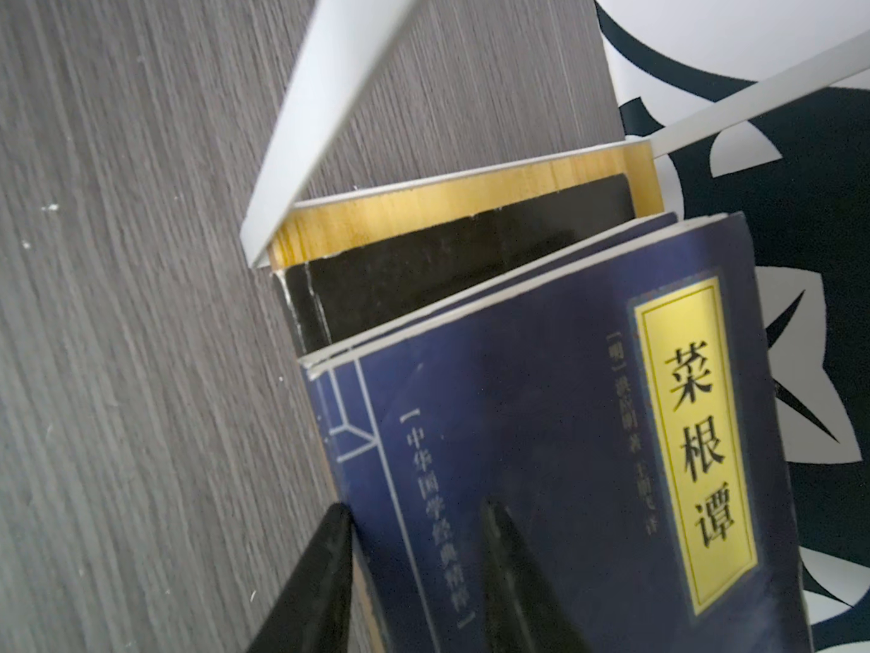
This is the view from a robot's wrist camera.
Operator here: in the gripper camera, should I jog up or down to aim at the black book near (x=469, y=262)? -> Up
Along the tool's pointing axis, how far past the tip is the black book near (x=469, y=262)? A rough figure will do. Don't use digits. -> Six centimetres
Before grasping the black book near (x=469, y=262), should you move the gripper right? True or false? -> True
